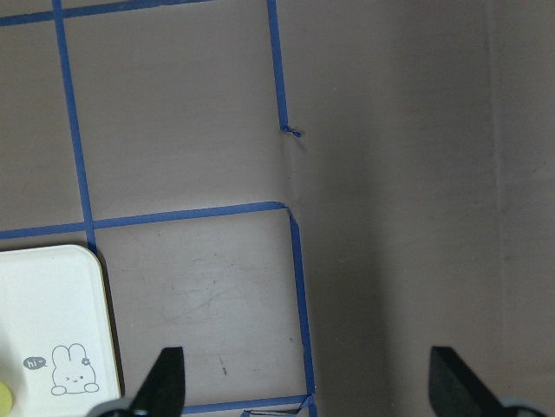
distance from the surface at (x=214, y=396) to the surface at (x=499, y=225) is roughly 0.40 m
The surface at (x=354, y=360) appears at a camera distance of 0.48 m.
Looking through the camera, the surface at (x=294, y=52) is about 0.45 m away.
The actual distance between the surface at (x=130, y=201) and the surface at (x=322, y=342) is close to 0.28 m.
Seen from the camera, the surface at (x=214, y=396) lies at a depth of 0.49 m.
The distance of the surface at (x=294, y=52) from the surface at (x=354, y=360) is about 0.37 m.
